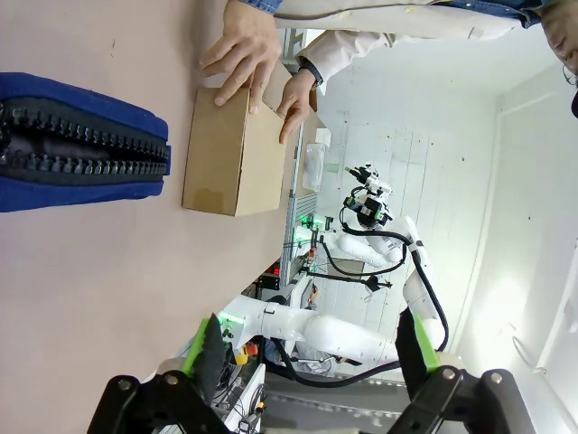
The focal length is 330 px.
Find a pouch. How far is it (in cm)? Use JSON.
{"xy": [77, 139], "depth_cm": 15.4}
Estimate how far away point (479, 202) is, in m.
3.142
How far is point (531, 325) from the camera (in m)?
1.887
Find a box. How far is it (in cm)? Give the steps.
Location: (236, 154)
Edges: (229, 215), (244, 88)
Apparent span = sqrt((244 - 229)^2 + (215 - 88)^2) = 128 px
True span: about 17.7 cm
Depth = focal length * true span / apparent span = 330 * 17.7 / 128 = 45.6 cm
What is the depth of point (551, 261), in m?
1.790
